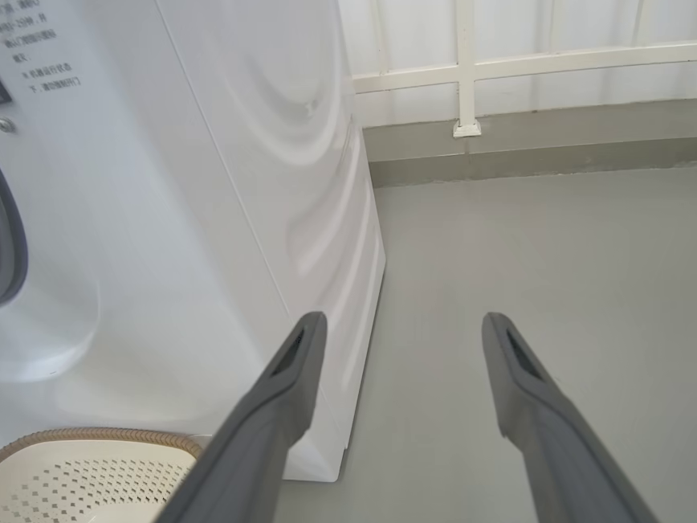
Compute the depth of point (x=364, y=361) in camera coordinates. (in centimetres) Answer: 58.0 centimetres
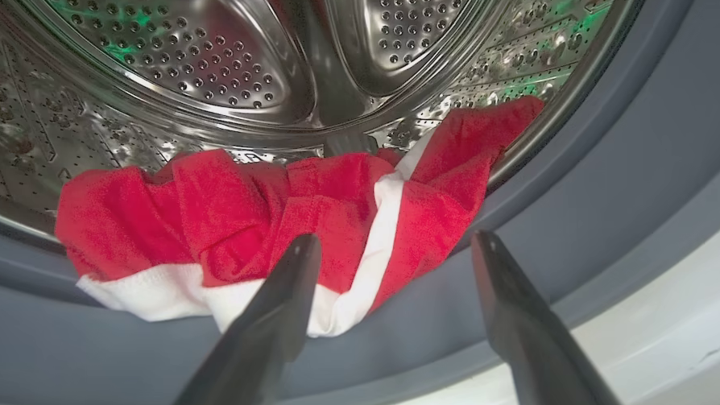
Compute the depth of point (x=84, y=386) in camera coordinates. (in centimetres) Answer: 17.0 centimetres
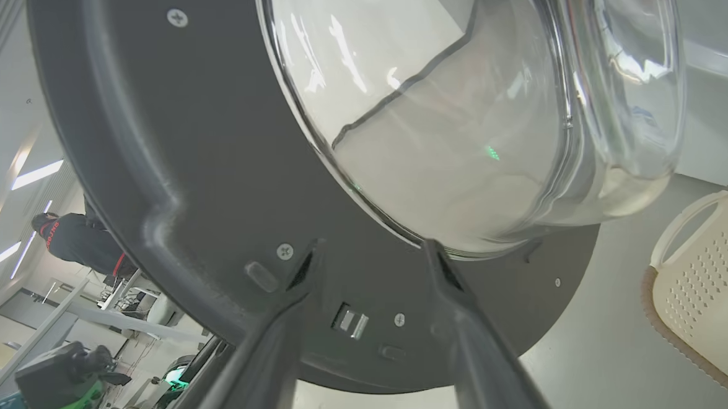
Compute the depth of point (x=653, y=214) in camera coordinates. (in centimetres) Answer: 50.3 centimetres
